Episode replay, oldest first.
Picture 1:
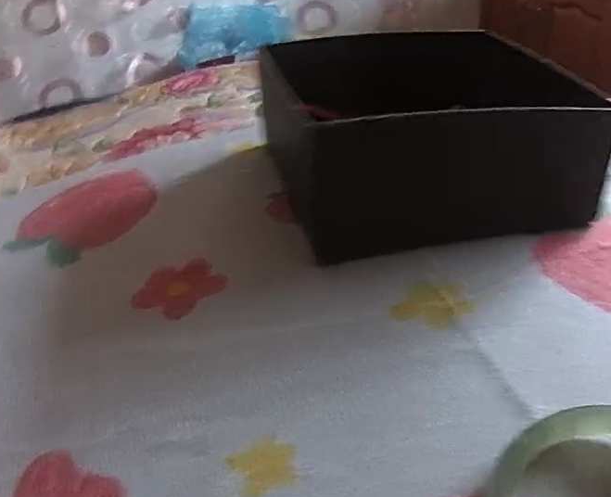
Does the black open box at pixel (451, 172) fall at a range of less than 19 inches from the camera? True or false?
true
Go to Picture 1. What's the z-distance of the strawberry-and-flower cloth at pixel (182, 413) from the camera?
6.3 inches
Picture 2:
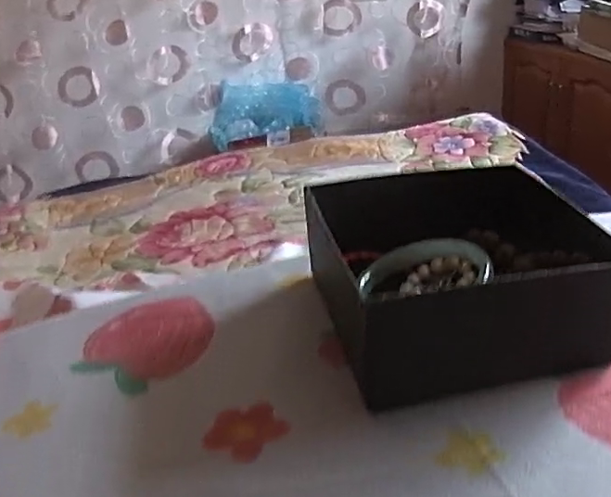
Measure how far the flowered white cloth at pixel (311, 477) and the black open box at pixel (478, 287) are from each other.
3.7 inches
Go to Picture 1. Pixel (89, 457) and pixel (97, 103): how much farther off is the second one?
45.9 inches
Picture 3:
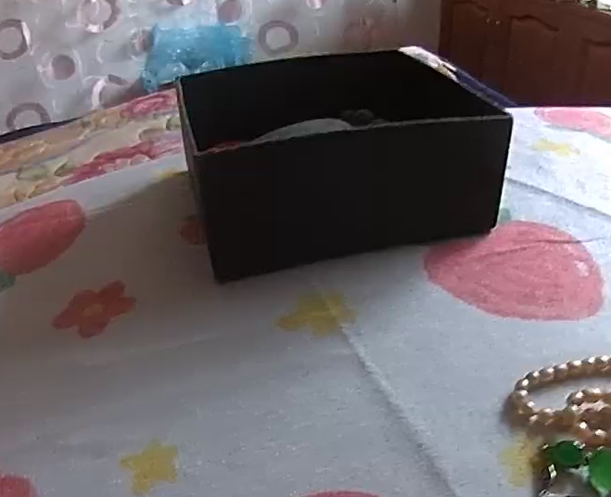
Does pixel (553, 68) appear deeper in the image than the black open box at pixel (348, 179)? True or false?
true
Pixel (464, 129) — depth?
8.6 inches
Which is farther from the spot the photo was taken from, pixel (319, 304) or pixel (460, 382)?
pixel (319, 304)
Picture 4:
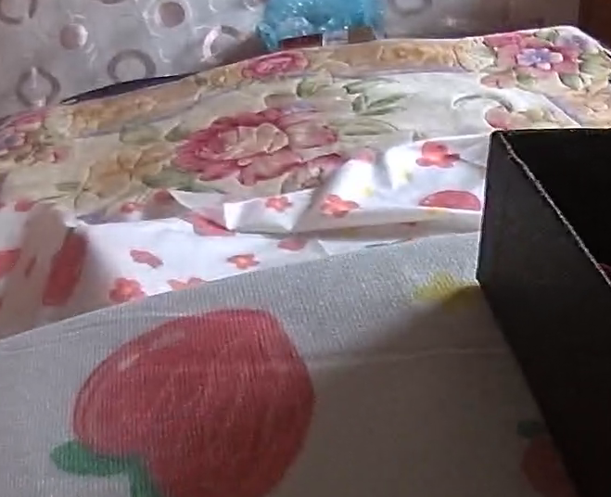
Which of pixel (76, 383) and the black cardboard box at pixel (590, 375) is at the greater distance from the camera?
pixel (76, 383)
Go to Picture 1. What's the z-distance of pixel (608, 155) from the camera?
8.2 inches
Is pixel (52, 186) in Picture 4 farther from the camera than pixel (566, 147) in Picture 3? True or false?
true
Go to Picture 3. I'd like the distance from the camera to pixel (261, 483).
5.8 inches
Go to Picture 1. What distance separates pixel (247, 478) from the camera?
5.5 inches
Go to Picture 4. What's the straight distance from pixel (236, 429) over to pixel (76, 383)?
2.5 inches
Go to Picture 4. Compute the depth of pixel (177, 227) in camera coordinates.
25.5 inches
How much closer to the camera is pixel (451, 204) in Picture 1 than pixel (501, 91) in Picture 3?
68.5 inches
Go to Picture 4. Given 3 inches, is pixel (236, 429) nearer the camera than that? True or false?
false
